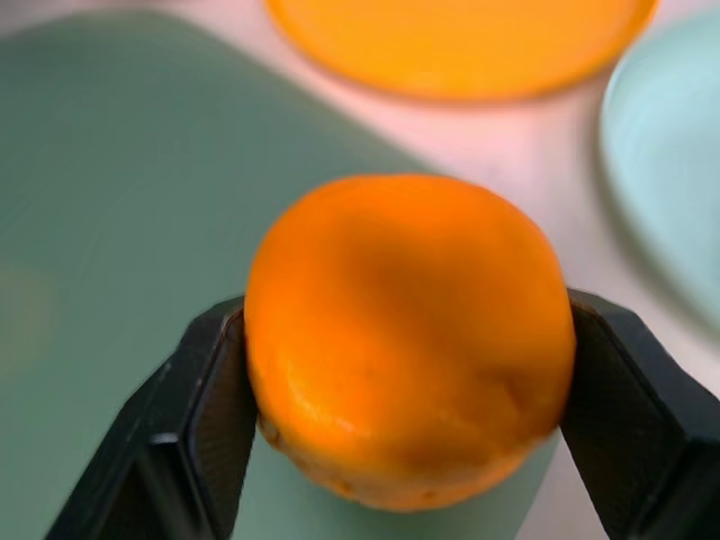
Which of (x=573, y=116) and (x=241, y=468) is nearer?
(x=241, y=468)

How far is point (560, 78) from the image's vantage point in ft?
0.644

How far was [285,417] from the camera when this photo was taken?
0.221 ft

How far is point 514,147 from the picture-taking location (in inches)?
7.29

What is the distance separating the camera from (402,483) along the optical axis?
6.4 cm

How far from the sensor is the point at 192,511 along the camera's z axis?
0.062 metres

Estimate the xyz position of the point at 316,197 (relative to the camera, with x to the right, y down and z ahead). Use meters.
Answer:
(-0.007, -0.013, 0.083)

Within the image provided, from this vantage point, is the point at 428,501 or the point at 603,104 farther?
the point at 603,104

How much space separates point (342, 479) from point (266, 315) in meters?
0.028

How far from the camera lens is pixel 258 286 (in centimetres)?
7.6

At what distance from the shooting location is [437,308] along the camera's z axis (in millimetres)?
69

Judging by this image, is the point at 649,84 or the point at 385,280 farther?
the point at 649,84

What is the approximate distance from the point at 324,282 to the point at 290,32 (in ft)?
0.654

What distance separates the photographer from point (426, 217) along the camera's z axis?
7.9 centimetres

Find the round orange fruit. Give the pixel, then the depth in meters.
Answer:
(407, 339), 0.067 meters

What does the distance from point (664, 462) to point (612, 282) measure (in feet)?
0.353

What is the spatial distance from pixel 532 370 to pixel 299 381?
3.6 centimetres

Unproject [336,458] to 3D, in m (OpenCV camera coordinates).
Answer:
(-0.003, 0.028, 0.065)
